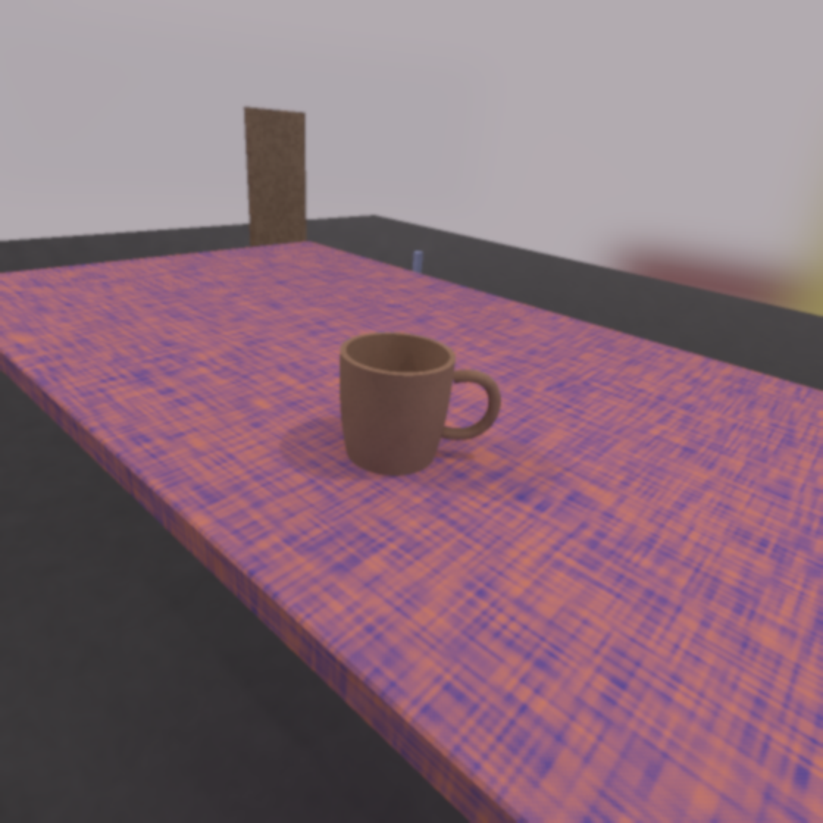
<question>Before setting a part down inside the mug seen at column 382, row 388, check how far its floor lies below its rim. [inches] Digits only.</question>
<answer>3.0</answer>
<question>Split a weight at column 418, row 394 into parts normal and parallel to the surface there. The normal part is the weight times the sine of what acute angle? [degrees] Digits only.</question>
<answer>1</answer>
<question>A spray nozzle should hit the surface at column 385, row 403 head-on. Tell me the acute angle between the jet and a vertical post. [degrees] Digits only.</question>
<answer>89</answer>
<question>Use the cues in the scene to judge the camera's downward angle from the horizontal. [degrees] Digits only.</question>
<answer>27</answer>
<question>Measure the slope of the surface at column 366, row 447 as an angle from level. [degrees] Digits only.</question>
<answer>82</answer>
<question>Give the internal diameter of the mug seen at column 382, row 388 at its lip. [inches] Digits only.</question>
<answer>3.0</answer>
